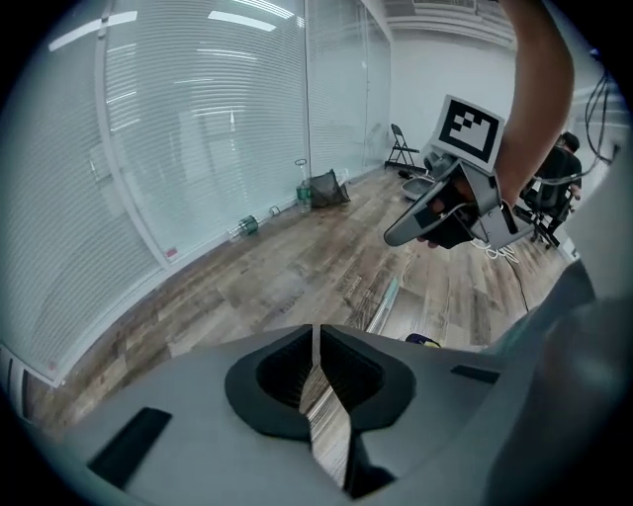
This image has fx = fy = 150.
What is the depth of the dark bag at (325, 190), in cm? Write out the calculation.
True span ≈ 21.9 cm
Edge pixels: (310, 196), (342, 184)
Span in pixels = √((342 − 310)² + (196 − 184)²) = 34 px
Distance from the camera = focal length × true span / span in pixels = 150 × 21.9 / 34 = 96.6 cm
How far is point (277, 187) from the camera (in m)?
0.92
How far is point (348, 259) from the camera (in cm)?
62.0
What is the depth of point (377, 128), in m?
1.78
